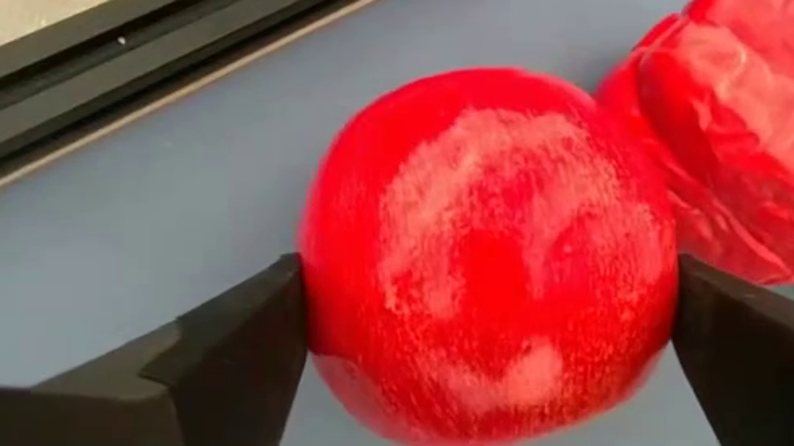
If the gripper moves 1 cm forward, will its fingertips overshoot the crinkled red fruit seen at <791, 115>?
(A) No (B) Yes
A
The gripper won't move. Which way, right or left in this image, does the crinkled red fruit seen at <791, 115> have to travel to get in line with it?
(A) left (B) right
A
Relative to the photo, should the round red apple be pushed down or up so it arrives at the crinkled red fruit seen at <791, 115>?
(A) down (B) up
B
